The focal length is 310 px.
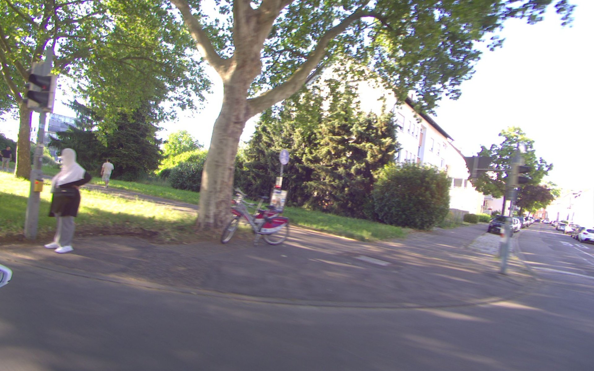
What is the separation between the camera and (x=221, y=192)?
296 inches

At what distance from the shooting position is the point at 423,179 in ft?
57.2

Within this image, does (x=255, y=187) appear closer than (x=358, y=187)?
No

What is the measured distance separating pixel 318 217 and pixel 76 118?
35507 mm

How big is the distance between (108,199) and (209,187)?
22.9ft

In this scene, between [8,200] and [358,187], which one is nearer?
[8,200]

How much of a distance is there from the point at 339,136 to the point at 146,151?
84.3 ft

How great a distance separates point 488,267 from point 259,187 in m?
19.3

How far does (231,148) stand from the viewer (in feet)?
24.2

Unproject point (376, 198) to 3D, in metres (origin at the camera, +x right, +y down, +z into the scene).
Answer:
(4.81, 0.24, 18.67)

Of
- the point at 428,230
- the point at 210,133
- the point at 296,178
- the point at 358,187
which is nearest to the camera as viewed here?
the point at 210,133

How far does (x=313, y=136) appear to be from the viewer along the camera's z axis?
23377mm

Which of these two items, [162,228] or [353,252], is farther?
[353,252]

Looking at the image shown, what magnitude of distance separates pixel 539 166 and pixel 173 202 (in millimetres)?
31810

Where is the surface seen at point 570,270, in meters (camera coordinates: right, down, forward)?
(9.60, 2.58, 10.75)

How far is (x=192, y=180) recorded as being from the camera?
29.7 meters

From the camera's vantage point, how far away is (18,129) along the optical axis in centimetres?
1483

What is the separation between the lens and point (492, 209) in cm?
5879

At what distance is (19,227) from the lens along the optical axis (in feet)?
18.8

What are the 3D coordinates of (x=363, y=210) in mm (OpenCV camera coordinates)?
(4381, 1086, 20528)

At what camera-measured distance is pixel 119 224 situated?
23.7 feet

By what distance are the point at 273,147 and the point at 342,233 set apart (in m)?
16.0

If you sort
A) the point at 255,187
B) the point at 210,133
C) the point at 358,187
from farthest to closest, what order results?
the point at 255,187 → the point at 358,187 → the point at 210,133
